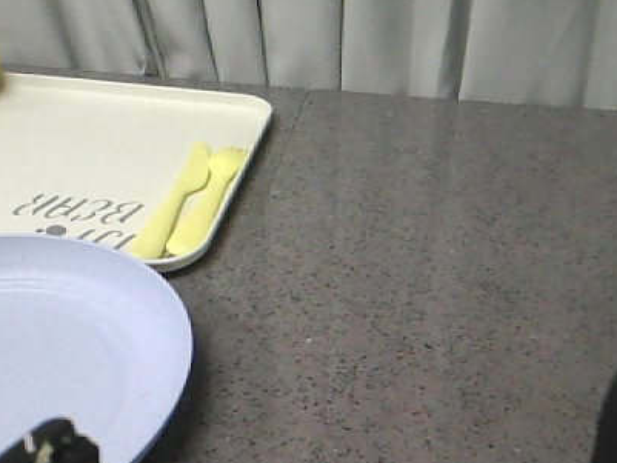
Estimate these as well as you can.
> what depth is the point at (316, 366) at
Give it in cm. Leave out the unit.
40.7
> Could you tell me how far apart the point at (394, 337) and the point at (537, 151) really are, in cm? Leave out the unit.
27.4
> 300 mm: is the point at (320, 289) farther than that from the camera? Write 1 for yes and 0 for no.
1
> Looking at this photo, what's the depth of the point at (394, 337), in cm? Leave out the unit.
42.8
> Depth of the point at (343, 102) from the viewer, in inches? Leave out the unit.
27.7
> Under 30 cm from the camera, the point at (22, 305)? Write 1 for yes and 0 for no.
0
